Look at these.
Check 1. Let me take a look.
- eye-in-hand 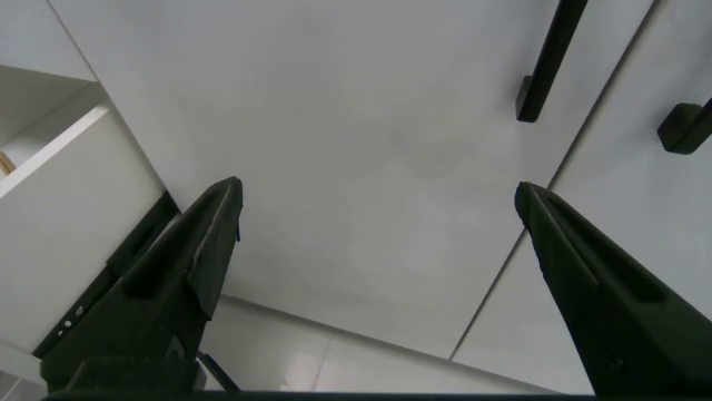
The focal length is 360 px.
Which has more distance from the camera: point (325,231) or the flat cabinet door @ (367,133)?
Point (325,231), by depth.
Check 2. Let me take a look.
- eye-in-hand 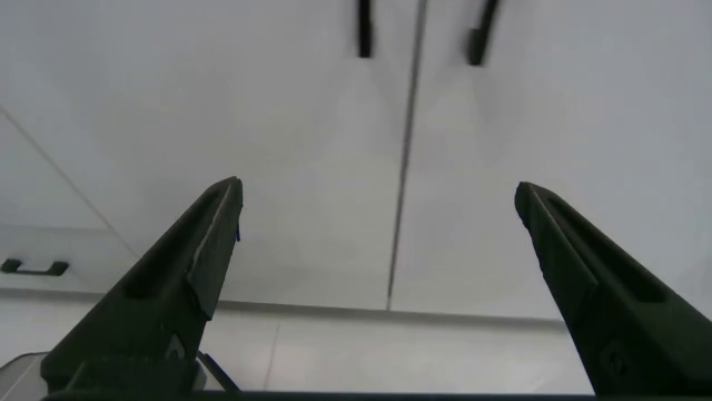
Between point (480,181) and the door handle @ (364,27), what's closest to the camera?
Should be the door handle @ (364,27).
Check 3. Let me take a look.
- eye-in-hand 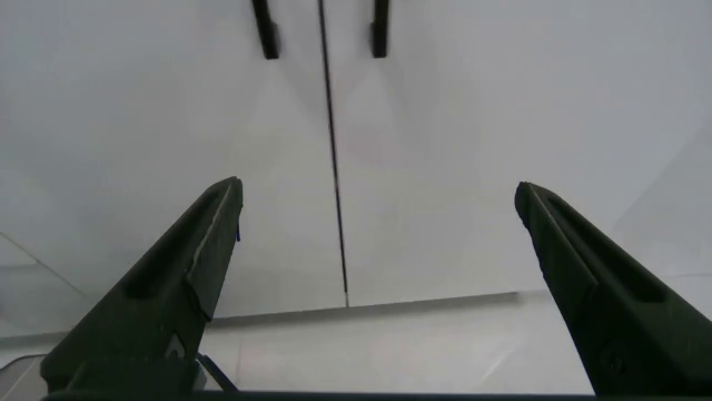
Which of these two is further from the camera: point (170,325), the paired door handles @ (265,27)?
The paired door handles @ (265,27), by depth.
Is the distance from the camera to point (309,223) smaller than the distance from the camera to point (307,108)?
No.
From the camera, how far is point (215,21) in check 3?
Close to 26.0 centimeters.
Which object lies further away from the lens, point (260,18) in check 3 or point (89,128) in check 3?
I think point (89,128) in check 3.
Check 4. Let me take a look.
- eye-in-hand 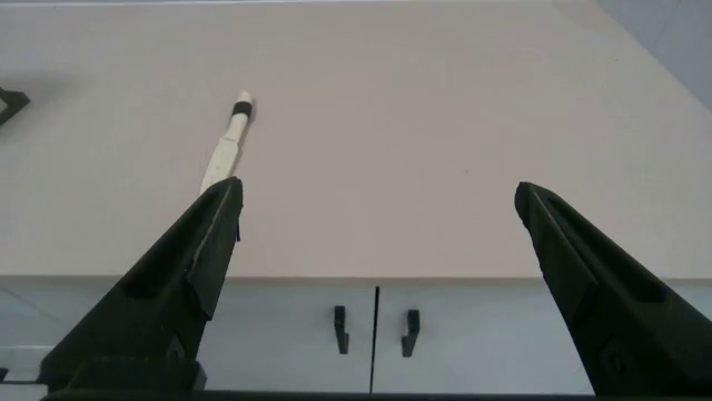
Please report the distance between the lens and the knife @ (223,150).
Estimated at 39.8 centimeters.
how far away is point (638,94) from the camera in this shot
44.4 centimeters from the camera.
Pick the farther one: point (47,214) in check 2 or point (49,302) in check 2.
Point (49,302) in check 2, I'd say.
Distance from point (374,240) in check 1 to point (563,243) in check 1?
approx 32.2 centimeters
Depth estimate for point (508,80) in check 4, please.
Its depth is about 47.2 centimeters.
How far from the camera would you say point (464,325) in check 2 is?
Somewhere near 65.2 centimeters.
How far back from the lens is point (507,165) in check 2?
The depth is 36.7 centimeters.
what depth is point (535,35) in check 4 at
Approximately 53.8 centimeters.
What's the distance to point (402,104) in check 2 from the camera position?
Point (402,104) in check 2 sits about 32.3 centimeters away.
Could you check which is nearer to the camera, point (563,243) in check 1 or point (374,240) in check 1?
That's point (563,243) in check 1.
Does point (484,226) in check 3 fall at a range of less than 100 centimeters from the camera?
Yes.
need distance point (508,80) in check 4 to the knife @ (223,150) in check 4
Roughly 36.8 centimeters.
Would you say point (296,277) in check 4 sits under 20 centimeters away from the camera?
No.
